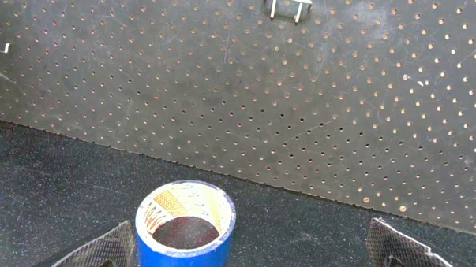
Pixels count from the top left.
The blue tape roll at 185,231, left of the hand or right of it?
Left
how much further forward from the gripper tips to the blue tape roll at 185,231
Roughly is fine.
Roughly 5in
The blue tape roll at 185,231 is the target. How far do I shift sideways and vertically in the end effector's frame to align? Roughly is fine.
3in to the left; 6in down
